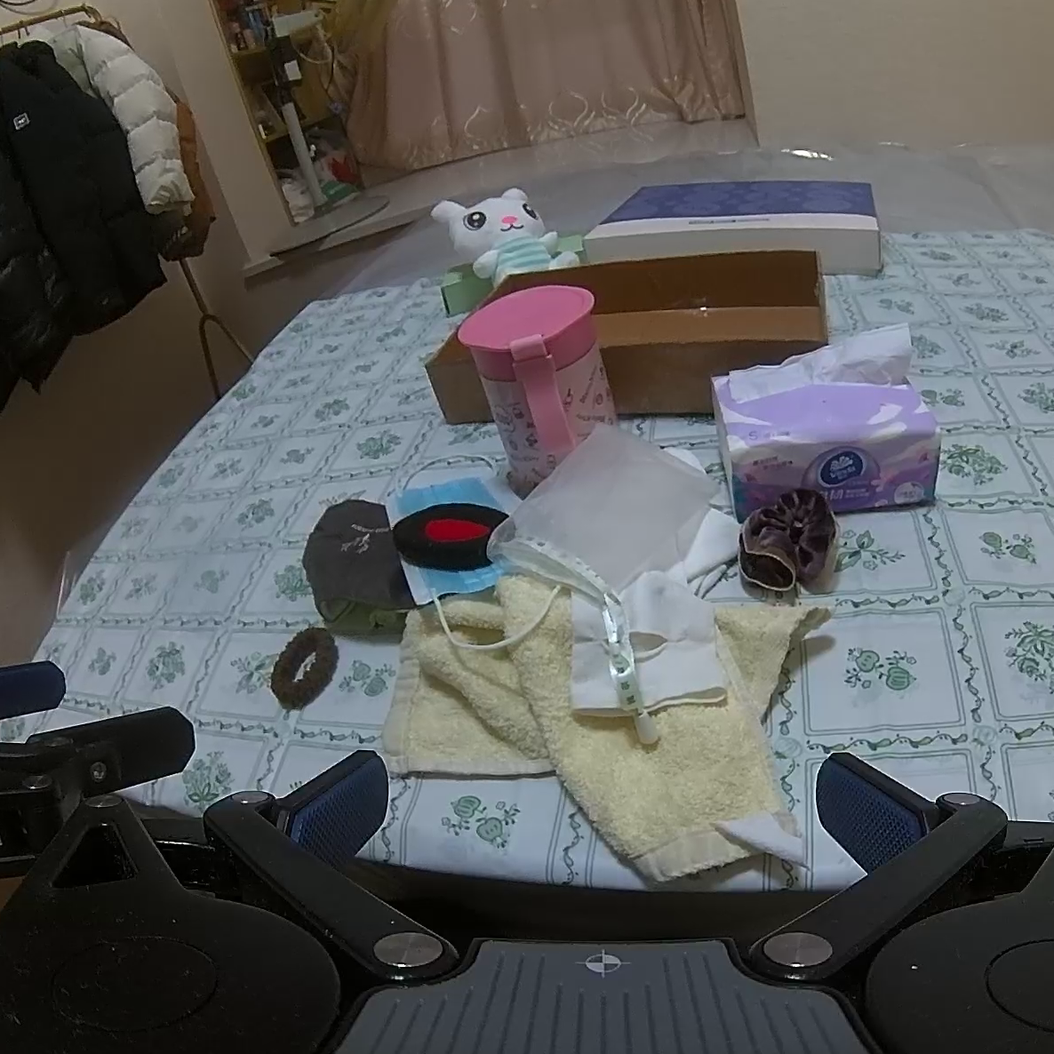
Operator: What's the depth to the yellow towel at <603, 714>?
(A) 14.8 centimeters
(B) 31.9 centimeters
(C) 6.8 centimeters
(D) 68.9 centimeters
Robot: (B)
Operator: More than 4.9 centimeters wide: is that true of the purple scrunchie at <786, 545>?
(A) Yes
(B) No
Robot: (A)
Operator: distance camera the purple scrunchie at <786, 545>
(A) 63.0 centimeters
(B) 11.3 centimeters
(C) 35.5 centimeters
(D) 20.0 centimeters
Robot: (C)
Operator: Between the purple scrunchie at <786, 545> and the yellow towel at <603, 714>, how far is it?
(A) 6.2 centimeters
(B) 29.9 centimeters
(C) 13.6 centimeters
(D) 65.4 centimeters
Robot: (C)
